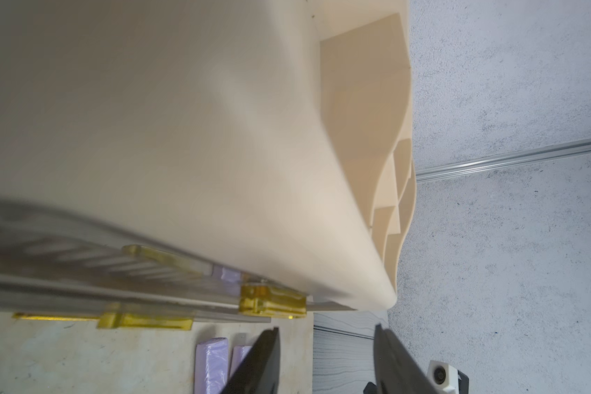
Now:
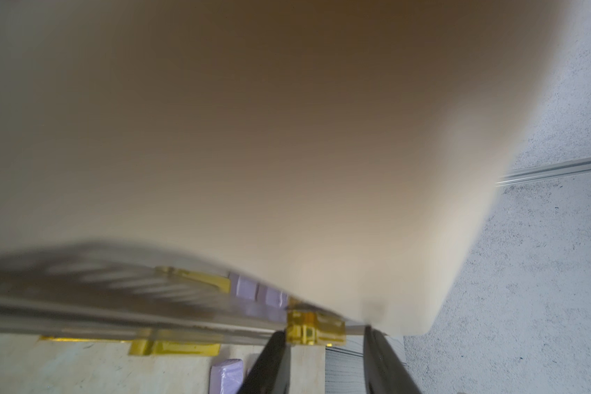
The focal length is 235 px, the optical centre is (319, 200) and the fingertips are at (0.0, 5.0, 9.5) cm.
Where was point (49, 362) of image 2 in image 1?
[29, 341]
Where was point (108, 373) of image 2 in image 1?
[91, 351]
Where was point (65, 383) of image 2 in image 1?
[47, 360]
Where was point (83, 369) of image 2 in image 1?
[64, 348]
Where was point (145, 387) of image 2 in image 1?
[129, 364]
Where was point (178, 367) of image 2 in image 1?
[162, 345]
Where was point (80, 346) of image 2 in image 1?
[60, 326]
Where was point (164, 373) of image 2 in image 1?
[149, 351]
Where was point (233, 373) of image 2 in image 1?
[218, 350]
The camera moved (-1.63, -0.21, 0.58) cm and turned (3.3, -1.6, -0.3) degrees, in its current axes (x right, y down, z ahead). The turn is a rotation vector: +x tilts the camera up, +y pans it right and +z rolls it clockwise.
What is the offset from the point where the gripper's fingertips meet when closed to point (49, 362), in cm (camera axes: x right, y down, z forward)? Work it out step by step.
Same point in image 1: (29, 341)
Lens distortion: small, but non-square pixels can throw off triangulation
Depth ≈ 16.3 cm
Right of the camera ≈ -18.9 cm
Down from the camera ≈ 10.5 cm
From the fingertips = (right, down, depth) - fingertips = (-18.9, 10.5, 16.3) - (0.0, 5.0, 9.5) = (-18.9, 5.5, 6.8) cm
Between the fingers? no
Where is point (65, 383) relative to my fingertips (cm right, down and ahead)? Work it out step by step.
Same point in image 1: (47, 360)
Lens distortion: small, but non-square pixels can throw off triangulation
Depth ≈ 16.8 cm
Right of the camera ≈ -18.3 cm
Down from the camera ≈ 12.2 cm
From the fingertips = (right, down, depth) - fingertips = (-18.3, 12.2, 16.8) - (0.0, 5.0, 9.5) = (-18.3, 7.2, 7.3) cm
Between the fingers? no
